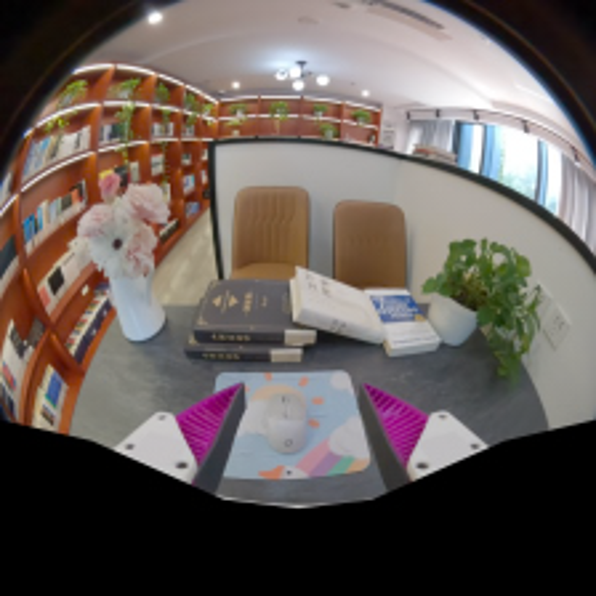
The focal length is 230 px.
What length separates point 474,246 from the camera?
423mm

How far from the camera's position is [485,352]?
1.531 ft

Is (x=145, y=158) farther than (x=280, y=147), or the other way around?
(x=145, y=158)

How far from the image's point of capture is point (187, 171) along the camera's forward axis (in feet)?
9.877

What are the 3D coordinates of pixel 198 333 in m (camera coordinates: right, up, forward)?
(-0.193, -0.070, 0.416)

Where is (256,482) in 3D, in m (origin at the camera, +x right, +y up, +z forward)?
(-0.062, -0.274, 0.255)

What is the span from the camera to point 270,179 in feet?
3.934

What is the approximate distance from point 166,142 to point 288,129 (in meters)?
2.492

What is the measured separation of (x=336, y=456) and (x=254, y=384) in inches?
7.72

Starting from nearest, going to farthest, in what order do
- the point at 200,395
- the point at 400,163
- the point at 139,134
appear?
the point at 200,395 < the point at 400,163 < the point at 139,134

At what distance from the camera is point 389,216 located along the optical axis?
40.76 inches

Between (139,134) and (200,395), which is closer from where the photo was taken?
(200,395)

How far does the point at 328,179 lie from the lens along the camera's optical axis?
1.218 m

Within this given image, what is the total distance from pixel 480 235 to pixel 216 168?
1.344m

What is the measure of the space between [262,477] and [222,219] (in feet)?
4.439

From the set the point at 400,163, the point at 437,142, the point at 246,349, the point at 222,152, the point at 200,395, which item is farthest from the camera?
the point at 437,142

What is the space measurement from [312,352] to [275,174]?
1.088 metres

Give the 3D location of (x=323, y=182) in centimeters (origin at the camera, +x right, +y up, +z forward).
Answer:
(14.1, 66.5, 122.7)

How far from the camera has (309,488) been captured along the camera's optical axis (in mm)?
253

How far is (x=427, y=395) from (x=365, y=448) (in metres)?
0.176

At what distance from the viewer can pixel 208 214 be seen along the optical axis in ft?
11.909

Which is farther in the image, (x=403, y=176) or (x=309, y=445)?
(x=403, y=176)

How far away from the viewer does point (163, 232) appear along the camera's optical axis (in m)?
2.333
